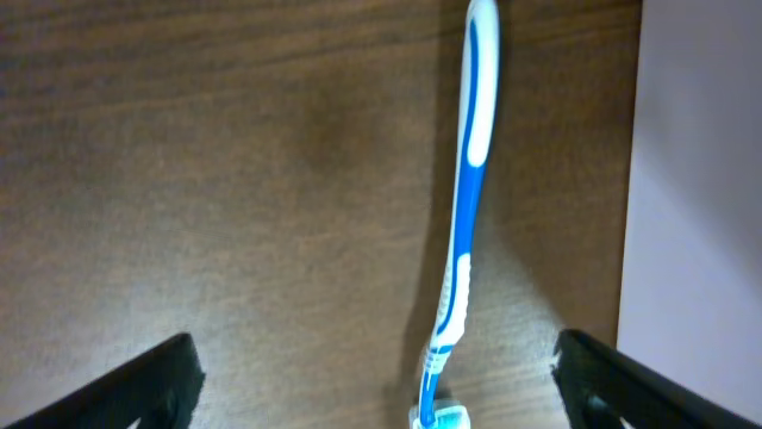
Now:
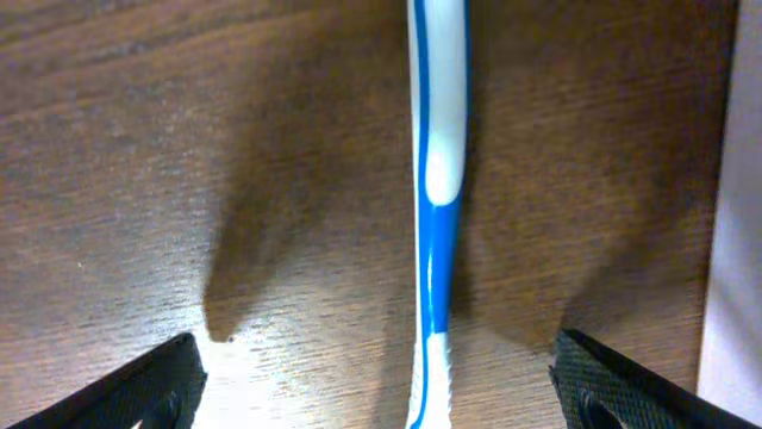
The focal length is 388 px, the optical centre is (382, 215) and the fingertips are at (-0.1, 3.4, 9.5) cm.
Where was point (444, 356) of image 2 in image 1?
[467, 272]
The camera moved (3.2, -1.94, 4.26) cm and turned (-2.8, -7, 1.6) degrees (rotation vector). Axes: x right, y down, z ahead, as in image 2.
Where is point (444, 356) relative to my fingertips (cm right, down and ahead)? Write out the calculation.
Same point in image 1: (467, 272)
Lens distortion: small
Corrected for the turn = (467, 272) rotated by (2.8, 7, -1.6) degrees = (519, 251)
Disparity in y = 251 - 356 = -105 px
Pixels from centre = 251 - 215 = 36 px
Depth = (focal length * move down - pixels from centre * move ahead) / disparity = (388 * (-1.94) - 36 * 4.26) / (-105) = (-752.72 - 153.36) / (-105) = -906.08 / (-105) = 8.6 cm
Right of the camera = (x - centre x) * depth / focal length = (444 - 382) * 8.6 / 388 = 1.4 cm
Down from the camera = (y - centre y) * depth / focal length = (356 - 215) * 8.6 / 388 = 3.1 cm
From the fingertips = (right, down, depth) - fingertips = (1.4, 3.1, 8.6) - (-0.1, 3.4, 9.5) = (1.5, -0.3, -0.9) cm
Would the fingertips close on that exact spot? yes
